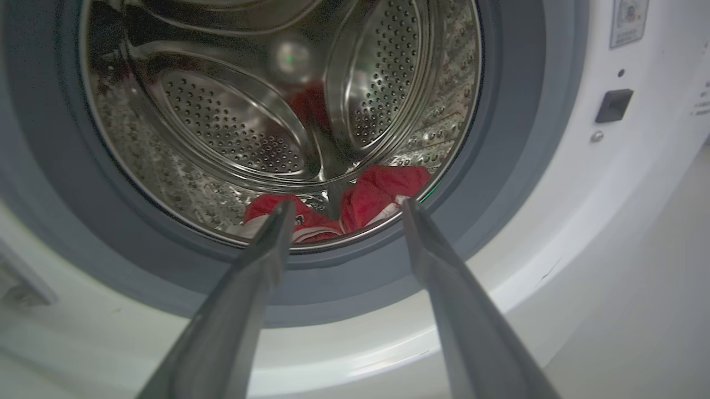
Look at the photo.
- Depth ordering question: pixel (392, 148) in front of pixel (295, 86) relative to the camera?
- no
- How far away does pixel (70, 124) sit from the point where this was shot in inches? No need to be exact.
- approximately 6 in
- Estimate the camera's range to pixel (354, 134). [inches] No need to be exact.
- approximately 23 in
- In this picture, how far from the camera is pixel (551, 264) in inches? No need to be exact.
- approximately 10 in
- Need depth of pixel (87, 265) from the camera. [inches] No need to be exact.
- approximately 7 in
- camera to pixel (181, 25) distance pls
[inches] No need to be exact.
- approximately 16 in
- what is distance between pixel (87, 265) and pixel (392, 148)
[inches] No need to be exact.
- approximately 20 in
